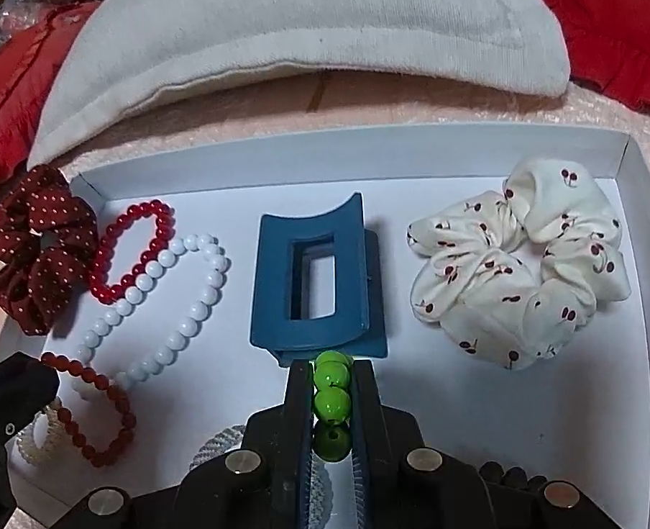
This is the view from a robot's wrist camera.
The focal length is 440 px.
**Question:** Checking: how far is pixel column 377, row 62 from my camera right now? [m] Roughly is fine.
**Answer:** About 0.22 meters.

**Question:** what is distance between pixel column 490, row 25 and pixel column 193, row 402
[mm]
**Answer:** Straight line: 240 millimeters.

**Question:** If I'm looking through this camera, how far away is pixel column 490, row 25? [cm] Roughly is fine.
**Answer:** It's 20 centimeters away.

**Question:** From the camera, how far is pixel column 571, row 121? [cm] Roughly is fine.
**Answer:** About 21 centimeters.

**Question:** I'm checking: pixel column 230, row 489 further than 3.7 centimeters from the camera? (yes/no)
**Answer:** Yes

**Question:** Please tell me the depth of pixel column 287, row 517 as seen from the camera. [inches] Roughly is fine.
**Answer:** About 3 inches.

